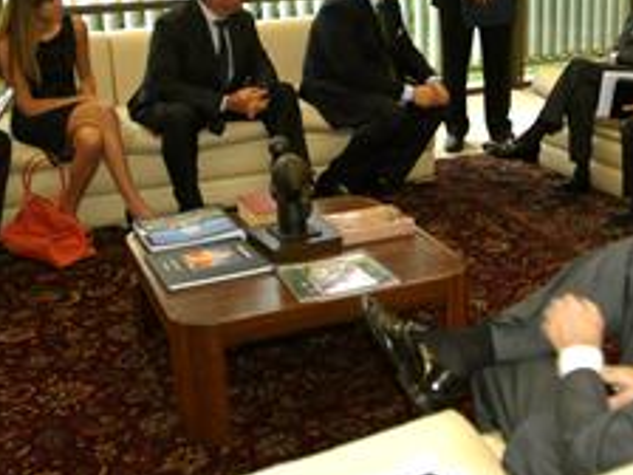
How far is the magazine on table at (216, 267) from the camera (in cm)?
243.6
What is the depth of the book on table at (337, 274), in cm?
235.5
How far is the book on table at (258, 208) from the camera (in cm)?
277.5
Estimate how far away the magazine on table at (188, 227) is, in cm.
267.4
